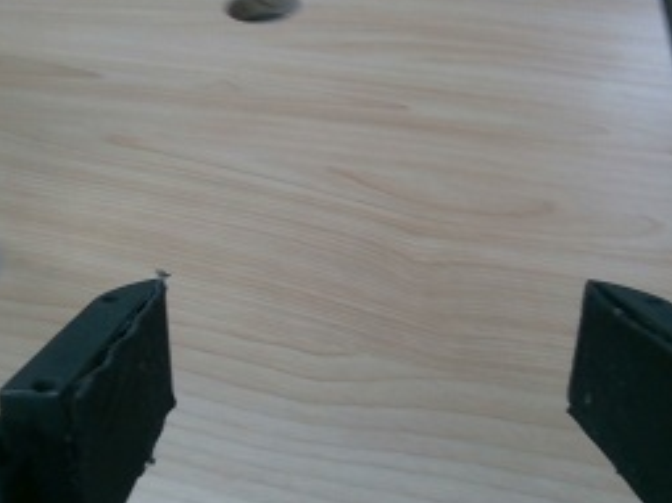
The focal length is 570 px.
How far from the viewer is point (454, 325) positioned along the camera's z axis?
0.206m

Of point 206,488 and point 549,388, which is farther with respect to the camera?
point 549,388

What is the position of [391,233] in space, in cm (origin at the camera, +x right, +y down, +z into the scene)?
(2.3, -0.7, 23.9)

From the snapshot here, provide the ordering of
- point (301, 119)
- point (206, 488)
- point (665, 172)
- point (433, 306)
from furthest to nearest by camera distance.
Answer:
point (301, 119)
point (665, 172)
point (433, 306)
point (206, 488)

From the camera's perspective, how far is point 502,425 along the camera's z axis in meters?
0.180

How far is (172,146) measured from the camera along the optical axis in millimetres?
283

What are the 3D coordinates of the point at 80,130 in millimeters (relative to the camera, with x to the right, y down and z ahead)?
(-132, -62, 294)

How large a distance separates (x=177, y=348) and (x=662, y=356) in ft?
0.531

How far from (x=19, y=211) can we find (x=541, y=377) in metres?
0.227

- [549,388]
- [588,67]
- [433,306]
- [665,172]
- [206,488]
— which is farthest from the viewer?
[588,67]

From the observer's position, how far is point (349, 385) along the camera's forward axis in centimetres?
19.0

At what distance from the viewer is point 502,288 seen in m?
0.217

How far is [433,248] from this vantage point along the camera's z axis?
0.232m

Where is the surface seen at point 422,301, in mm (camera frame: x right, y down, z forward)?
(32, 19, 214)

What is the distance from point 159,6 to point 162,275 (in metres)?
0.244

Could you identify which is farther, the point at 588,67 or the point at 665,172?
the point at 588,67

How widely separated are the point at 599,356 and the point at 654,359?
0.013m

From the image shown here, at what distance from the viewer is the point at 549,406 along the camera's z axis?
18.4 cm

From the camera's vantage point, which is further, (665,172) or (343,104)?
(343,104)

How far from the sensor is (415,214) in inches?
9.67

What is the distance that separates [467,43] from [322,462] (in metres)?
0.266

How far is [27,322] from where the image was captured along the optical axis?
0.211 m

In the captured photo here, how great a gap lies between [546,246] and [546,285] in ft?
0.068
